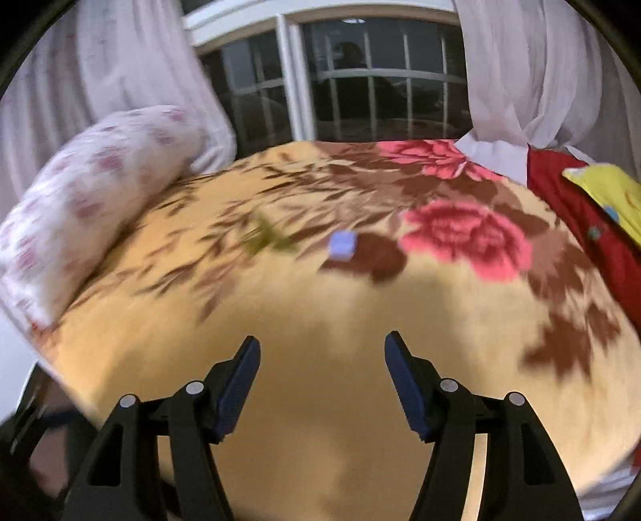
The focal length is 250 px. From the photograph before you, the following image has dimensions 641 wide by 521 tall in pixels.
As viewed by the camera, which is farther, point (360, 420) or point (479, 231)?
point (479, 231)

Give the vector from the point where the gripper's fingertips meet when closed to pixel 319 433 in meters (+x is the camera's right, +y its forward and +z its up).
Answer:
(-0.004, 0.004, -0.061)

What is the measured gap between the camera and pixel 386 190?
1.315ft

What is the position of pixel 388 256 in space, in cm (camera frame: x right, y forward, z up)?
(7.9, 28.8, 2.6)

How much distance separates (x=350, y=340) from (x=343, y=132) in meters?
0.675

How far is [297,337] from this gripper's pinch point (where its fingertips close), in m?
0.083

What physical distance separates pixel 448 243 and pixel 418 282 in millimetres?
83

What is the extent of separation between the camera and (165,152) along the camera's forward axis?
453 mm

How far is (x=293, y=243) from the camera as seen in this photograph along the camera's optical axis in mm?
321

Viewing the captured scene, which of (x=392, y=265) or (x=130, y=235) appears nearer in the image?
(x=392, y=265)

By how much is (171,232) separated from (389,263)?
371 mm

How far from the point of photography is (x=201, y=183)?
547 millimetres

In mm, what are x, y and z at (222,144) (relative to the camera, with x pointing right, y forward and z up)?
(-291, 593, 387)

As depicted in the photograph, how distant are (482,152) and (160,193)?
0.800m

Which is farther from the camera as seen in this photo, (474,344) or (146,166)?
(146,166)

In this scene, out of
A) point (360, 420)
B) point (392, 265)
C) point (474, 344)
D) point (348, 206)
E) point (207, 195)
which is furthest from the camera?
point (207, 195)

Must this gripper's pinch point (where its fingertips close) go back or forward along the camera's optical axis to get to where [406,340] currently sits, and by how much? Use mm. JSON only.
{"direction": "forward", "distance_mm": 66}

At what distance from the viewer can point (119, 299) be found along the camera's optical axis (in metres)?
0.261

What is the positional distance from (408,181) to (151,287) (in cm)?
46.5

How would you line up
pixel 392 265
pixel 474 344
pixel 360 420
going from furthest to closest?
pixel 392 265
pixel 474 344
pixel 360 420

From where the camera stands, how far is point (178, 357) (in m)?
0.185

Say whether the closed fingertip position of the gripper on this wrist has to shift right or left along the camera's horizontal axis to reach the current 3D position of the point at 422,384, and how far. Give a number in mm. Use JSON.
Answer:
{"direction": "right", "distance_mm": 33}

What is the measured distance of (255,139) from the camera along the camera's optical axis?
28.13 inches

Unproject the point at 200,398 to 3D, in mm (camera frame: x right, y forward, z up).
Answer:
(-40, 66, -39)

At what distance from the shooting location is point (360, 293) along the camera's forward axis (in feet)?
0.831

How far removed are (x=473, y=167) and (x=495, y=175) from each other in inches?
2.07

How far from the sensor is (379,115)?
0.594m
